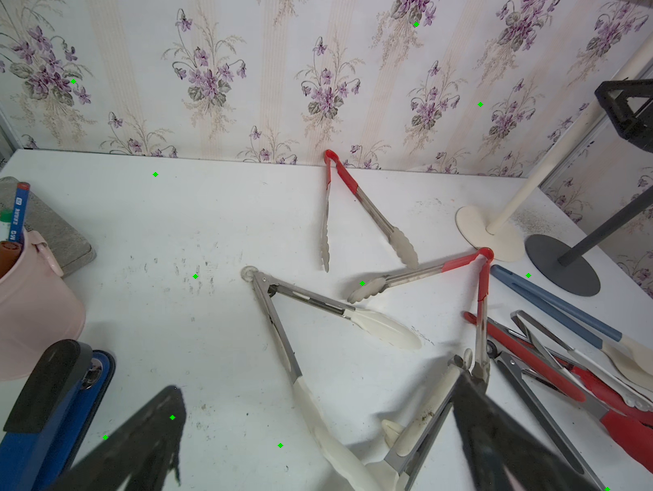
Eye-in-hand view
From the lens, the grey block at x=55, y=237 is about thirty-one centimetres away.
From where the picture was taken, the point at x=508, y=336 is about thirty-eight centimetres away.
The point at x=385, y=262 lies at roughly forty-five centimetres from the camera.
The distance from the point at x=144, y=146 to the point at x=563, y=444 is seventy-three centimetres.
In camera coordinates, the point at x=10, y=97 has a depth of thirty-nine centimetres.
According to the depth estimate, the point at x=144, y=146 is forty-eight centimetres from the camera.
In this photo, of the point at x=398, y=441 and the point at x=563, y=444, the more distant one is the point at x=563, y=444.
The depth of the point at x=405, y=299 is forty-one centimetres.
